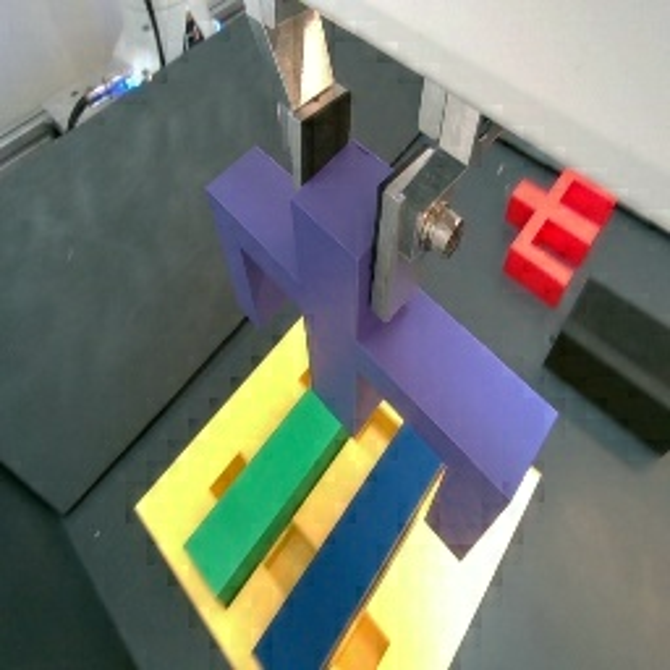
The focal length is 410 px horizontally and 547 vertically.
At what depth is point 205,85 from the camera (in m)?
0.426

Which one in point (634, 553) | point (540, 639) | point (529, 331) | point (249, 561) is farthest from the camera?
point (529, 331)

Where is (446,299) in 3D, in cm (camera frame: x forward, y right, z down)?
(47.6, 13.8, -3.3)

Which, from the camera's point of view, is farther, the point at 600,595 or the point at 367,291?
the point at 600,595

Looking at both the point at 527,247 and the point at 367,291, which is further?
the point at 527,247

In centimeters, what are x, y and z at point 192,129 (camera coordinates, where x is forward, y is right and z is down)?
(42.2, -13.9, -16.2)

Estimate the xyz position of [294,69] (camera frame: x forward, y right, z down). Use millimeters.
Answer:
(130, -10, -64)

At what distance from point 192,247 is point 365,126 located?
267mm

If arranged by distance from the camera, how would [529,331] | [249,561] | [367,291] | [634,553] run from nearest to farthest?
[367,291] → [249,561] → [634,553] → [529,331]

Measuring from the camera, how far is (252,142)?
45.8 centimetres

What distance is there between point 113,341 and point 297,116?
32.5 cm

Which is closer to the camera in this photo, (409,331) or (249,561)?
(409,331)

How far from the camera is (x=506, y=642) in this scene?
32.2cm

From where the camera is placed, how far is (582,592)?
1.100 feet

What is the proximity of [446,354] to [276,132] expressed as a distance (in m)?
0.380

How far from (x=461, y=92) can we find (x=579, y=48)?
0.019m

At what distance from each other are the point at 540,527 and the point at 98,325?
426mm

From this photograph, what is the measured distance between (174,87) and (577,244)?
18.27 inches

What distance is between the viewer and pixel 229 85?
1.441 feet

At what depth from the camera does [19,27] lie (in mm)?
641

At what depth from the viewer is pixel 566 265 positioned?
1.611ft

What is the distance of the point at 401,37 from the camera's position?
0.074 meters

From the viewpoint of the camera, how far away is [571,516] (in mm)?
362
